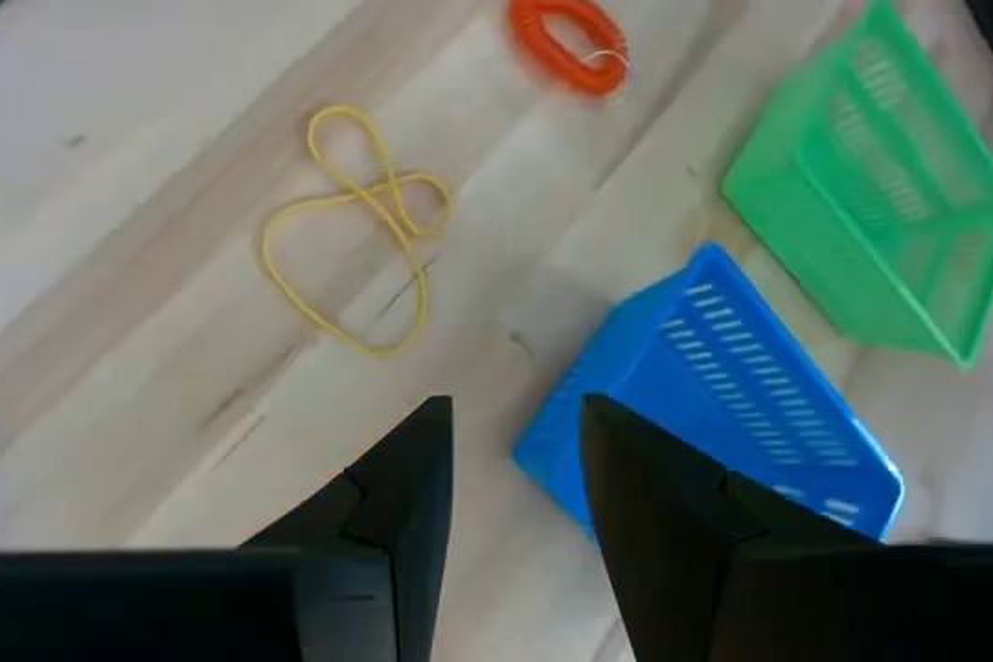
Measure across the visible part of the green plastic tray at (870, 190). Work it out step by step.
Real size ≈ 15.6 cm
Edge pixels: (787, 77), (990, 312)
Size in the image = √((990 − 787)² + (312 − 77)²) = 311 px
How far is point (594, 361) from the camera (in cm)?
23.7
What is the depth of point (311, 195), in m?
0.22
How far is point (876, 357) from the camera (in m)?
0.35
